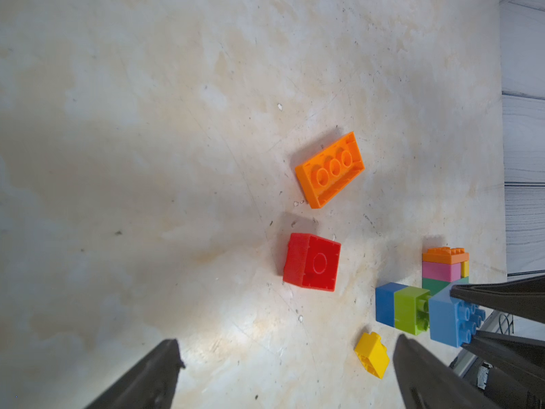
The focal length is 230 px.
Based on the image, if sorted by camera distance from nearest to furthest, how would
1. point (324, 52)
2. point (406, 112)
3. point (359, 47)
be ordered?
point (324, 52) → point (359, 47) → point (406, 112)

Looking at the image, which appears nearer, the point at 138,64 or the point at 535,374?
the point at 138,64

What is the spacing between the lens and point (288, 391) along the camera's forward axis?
0.154 meters

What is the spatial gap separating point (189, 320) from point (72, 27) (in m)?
0.134

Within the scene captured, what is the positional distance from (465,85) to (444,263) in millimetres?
313

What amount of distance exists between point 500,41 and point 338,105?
66.8 cm

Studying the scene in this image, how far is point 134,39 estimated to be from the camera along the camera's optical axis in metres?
0.115

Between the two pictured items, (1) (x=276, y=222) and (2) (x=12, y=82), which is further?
(1) (x=276, y=222)

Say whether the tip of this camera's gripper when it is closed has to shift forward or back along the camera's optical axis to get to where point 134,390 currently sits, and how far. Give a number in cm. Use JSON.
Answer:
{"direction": "back", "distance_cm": 2.8}

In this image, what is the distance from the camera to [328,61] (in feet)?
0.626

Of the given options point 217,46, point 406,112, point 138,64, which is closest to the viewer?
point 138,64

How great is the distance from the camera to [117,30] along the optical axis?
0.366 ft

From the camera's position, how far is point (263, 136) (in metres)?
0.153

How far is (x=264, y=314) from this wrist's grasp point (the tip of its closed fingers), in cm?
5.6

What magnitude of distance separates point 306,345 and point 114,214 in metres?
0.147

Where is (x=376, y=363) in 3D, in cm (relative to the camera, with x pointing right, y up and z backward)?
(9.0, -12.9, -18.8)

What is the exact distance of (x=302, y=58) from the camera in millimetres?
175

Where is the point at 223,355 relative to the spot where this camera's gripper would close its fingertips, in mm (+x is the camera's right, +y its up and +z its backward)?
(-33, -27, -37)

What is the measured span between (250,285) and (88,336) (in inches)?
3.08

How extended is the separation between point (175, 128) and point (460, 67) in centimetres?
46.9

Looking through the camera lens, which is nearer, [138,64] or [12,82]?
[12,82]

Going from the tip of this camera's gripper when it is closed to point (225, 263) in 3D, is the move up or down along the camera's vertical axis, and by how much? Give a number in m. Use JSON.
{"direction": "up", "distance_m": 0.022}

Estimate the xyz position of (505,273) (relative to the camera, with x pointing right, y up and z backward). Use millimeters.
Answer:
(565, -157, -522)

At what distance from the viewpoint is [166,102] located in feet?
0.398

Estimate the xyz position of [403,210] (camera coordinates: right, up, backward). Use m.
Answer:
(0.147, -0.006, -0.251)

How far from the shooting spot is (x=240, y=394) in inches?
5.29

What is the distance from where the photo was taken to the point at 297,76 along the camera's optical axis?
0.172 m
